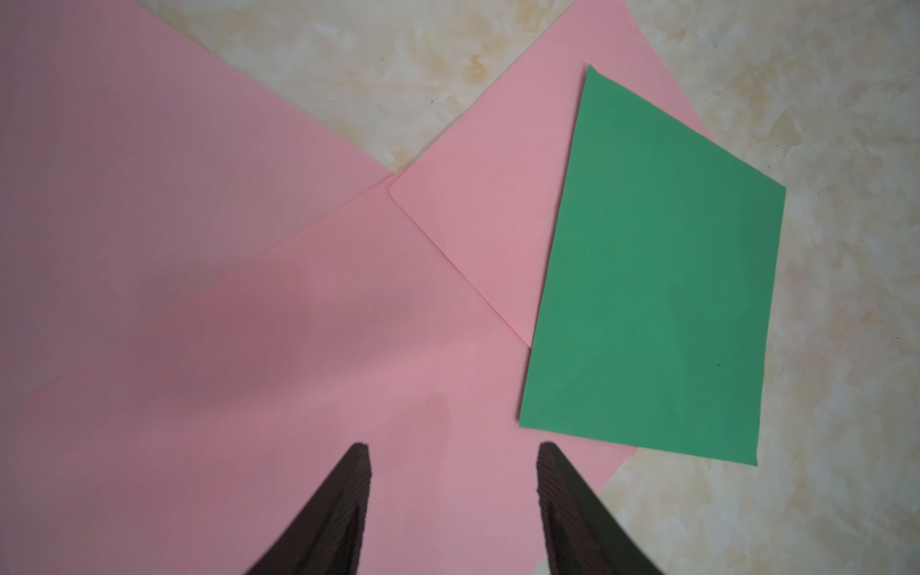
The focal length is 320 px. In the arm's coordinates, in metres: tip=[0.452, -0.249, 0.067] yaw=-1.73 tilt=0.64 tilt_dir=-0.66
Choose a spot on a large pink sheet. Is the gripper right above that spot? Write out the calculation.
Large pink sheet: pixel (170, 454)
Going straight down, the gripper lands at: (416, 409)
Gap right in the picture ≈ -0.089 m
Gap up in the picture ≈ -0.007 m
Picture right, in the arm's axes = (cos(yaw), sin(yaw)) = (cos(-1.73), sin(-1.73)) = (-0.159, -0.987)
Picture up, in the arm's axes = (-sin(yaw), cos(yaw)) = (0.987, -0.159)
Move = gap right × picture right + gap up × picture up = -0.089 × (-0.159, -0.987) + (-0.007) × (0.987, -0.159) = (0.007, 0.089) m
New position = tip + move = (0.452, -0.249) + (0.007, 0.089) = (0.459, -0.160) m
Length of the move = √(0.007² + 0.089²) = 0.089 m
Lined up (within 0.02 m)? 0.089 ≥ 0.02, so no
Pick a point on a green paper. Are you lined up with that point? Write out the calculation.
Green paper: pixel (647, 370)
Going straight down, the gripper lands at: (416, 409)
Gap right in the picture ≈ 0.137 m
Gap up in the picture ≈ 0.008 m
Picture right, in the arm's axes = (cos(yaw), sin(yaw)) = (cos(-1.73), sin(-1.73)) = (-0.159, -0.987)
Picture up, in the arm's axes = (-sin(yaw), cos(yaw)) = (0.987, -0.159)
Move = gap right × picture right + gap up × picture up = 0.137 × (-0.159, -0.987) + 0.008 × (0.987, -0.159) = (-0.014, -0.136) m
New position = tip + move = (0.452, -0.249) + (-0.014, -0.136) = (0.438, -0.385) m
Length of the move = √((-0.014)² + (-0.136)²) = 0.137 m
Lined up (within 0.02 m)? 0.137 ≥ 0.02, so no
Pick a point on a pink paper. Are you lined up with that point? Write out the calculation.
Pink paper: pixel (480, 192)
Going straight down, the gripper lands at: (416, 409)
Gap right in the picture ≈ 0.031 m
Gap up in the picture ≈ 0.095 m
Picture right, in the arm's axes = (cos(yaw), sin(yaw)) = (cos(-1.73), sin(-1.73)) = (-0.159, -0.987)
Picture up, in the arm's axes = (-sin(yaw), cos(yaw)) = (0.987, -0.159)
Move = gap right × picture right + gap up × picture up = 0.031 × (-0.159, -0.987) + 0.095 × (0.987, -0.159) = (0.089, -0.046) m
New position = tip + move = (0.452, -0.249) + (0.089, -0.046) = (0.541, -0.295) m
Length of the move = √(0.089² + (-0.046)²) = 0.100 m
Lined up (within 0.02 m)? 0.100 ≥ 0.02, so no
